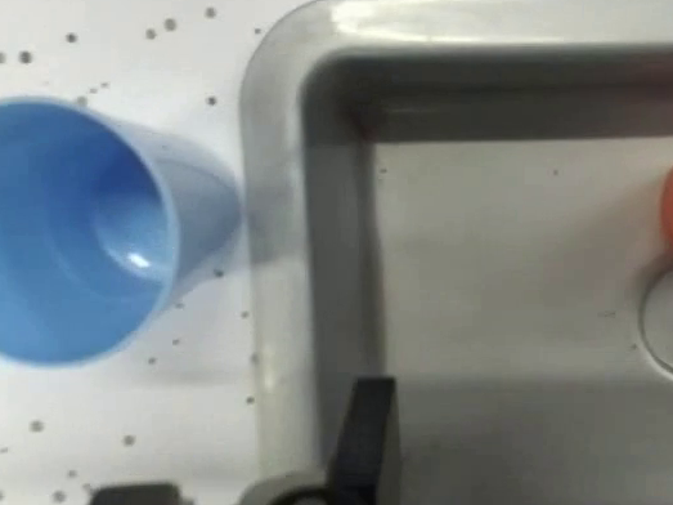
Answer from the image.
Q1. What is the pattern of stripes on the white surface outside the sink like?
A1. The white surface has no stripes; it is speckled with dark dots.

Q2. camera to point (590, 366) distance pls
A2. Approximately 11.4 inches.

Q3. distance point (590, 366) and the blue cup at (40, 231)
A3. Approximately 6.4 inches.

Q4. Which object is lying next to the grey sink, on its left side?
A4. A cup is lying next to the left side of the grey sink.

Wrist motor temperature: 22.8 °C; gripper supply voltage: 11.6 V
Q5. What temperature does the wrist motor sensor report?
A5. The wrist motor temperature is 22.8 °C.

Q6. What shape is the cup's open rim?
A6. Round, like a circle

